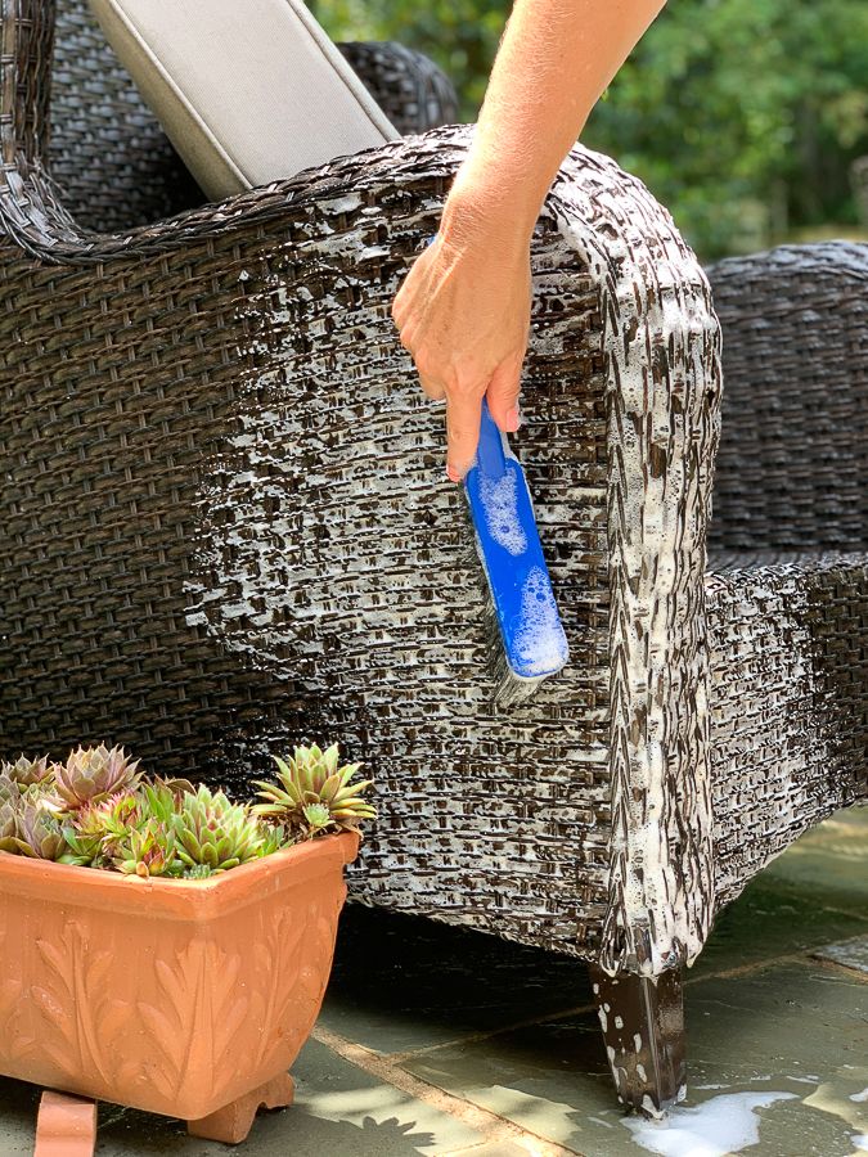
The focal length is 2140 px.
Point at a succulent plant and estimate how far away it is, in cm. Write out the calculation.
Pixel: (315, 793)
Edges: (253, 784), (373, 806)
Apparent size = √((373 − 253)² + (806 − 784)²) = 122 px
Real size ≈ 7.9 cm
Distance from the camera = focal length × real size ÷ apparent size = 2140 × 7.9 ÷ 122 = 138.6 cm
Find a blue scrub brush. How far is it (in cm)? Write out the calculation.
Pixel: (513, 568)
Edges: (432, 237), (533, 692)
Apparent size = √((533 − 432)² + (692 − 237)²) = 466 px
Real size ≈ 29.3 cm
Distance from the camera = focal length × real size ÷ apparent size = 2140 × 29.3 ÷ 466 = 134.6 cm
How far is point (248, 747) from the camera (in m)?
1.526
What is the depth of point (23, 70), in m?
1.609
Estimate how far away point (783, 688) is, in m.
1.555
